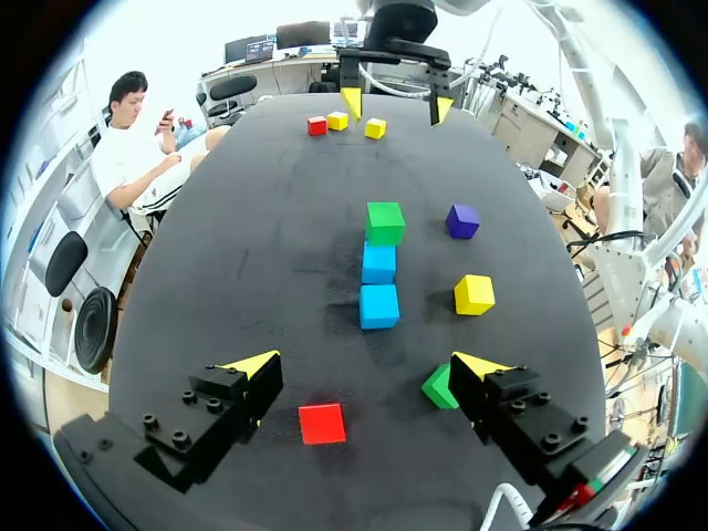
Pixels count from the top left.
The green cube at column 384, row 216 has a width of 0.033 m.
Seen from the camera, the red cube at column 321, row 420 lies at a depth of 0.139 m.
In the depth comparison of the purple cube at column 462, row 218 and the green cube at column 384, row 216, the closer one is the green cube.
